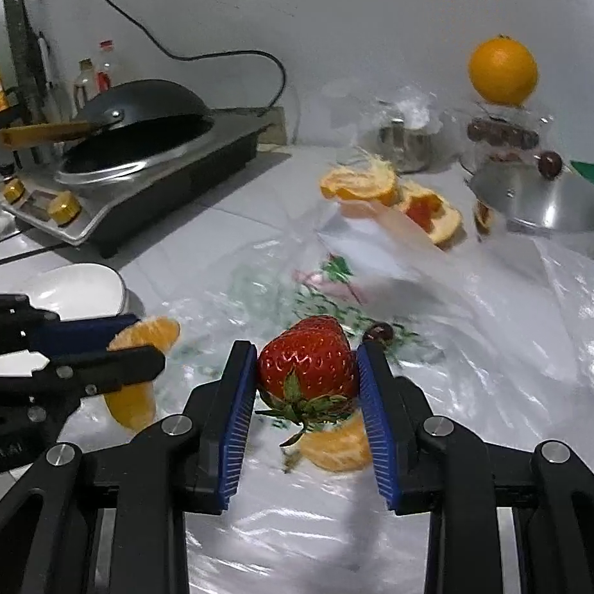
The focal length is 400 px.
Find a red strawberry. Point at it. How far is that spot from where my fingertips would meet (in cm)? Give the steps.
Where the fingertips would meet: at (308, 356), depth ≈ 12.9 cm
Red strawberry: at (309, 376), depth ≈ 10.9 cm
Ahead = object depth - fingertip depth = 10.9 - 12.9 = -2.0 cm
Right of the fingertips ≈ 0.0 cm
Down from the fingertips ≈ 0.0 cm
Total distance = sqrt(ahead^2 + right^2 + down^2) = sqrt((-2.0)^2 + 0.0^2 + 0.0^2) = 2.0 cm
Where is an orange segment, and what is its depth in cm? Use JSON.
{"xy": [131, 405], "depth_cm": 16.7}
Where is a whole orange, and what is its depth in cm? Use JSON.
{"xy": [501, 66], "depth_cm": 40.4}
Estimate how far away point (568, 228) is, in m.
0.352
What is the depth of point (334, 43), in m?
0.626
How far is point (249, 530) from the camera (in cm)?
18.4
